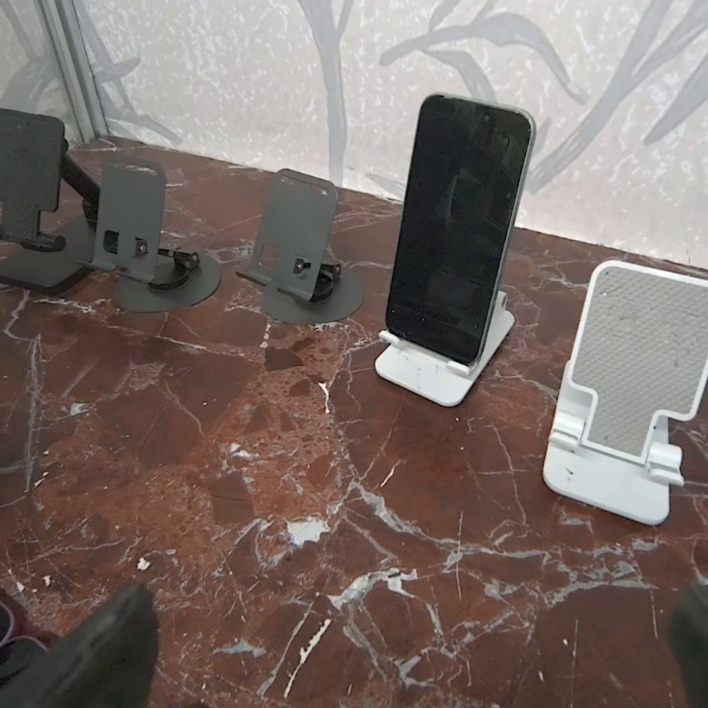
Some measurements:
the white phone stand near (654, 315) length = 12 cm
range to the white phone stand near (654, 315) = 27 cm
